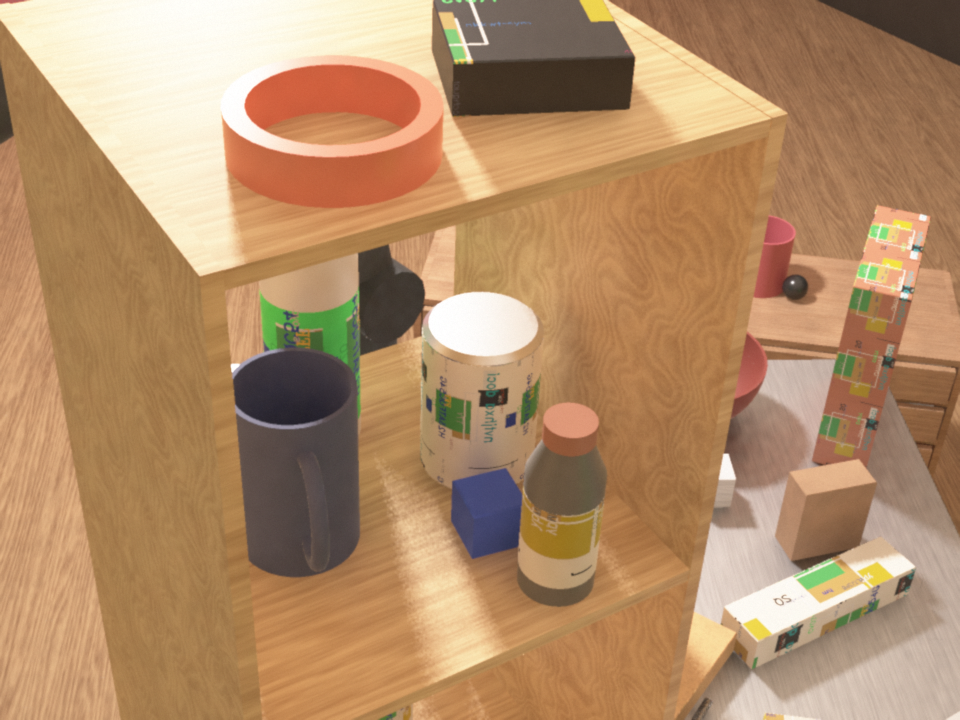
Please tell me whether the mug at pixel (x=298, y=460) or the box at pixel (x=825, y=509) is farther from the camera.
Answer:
box
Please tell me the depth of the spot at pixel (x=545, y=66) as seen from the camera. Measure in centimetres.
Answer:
64.1
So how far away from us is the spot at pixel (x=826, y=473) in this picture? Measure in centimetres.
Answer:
126.5
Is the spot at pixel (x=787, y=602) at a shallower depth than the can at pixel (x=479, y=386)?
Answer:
nope
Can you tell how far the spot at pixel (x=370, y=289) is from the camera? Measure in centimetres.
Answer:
128.8
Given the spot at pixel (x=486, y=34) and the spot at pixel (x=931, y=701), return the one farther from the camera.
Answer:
spot at pixel (x=931, y=701)
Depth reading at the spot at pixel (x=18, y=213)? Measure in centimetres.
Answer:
322.4
